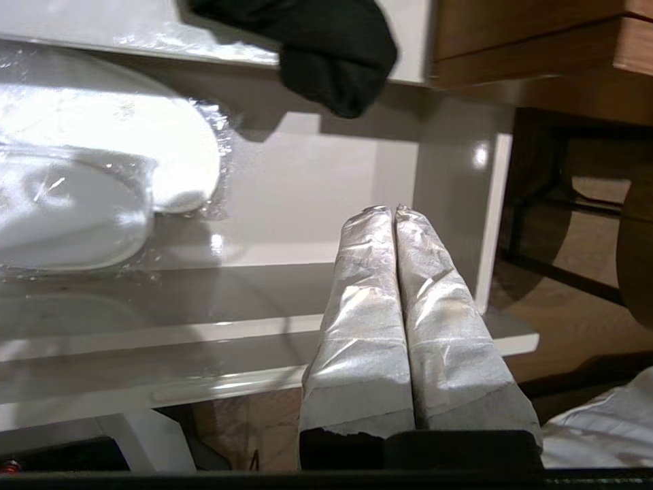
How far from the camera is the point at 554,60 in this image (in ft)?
0.628

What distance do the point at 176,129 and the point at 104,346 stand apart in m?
0.206

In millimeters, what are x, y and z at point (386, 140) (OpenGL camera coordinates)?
(73, 126, -529)

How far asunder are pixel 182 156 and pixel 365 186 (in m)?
0.213

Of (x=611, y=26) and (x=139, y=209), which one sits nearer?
(x=611, y=26)

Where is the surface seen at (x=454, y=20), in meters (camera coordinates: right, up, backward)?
(0.080, 0.140, -0.268)

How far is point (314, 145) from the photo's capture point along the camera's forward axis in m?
0.507

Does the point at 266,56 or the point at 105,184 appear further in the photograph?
the point at 105,184

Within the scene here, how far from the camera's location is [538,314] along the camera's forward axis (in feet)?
4.085

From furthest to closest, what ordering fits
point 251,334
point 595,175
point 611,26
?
point 595,175, point 251,334, point 611,26

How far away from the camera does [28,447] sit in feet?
2.033

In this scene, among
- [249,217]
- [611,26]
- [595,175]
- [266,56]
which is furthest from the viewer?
[595,175]

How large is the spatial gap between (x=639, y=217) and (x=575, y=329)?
0.798 metres

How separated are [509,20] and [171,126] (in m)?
0.315

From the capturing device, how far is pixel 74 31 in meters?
0.243

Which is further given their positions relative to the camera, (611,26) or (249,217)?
(249,217)

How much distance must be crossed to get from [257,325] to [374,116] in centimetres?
28.7

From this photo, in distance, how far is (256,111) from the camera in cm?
48.1

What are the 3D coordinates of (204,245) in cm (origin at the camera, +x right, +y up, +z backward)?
(-13.4, 0.0, -49.4)

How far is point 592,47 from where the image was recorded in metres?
0.171

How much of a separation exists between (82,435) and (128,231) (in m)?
0.393

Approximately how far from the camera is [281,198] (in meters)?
0.509

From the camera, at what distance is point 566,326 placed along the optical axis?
130.1 centimetres
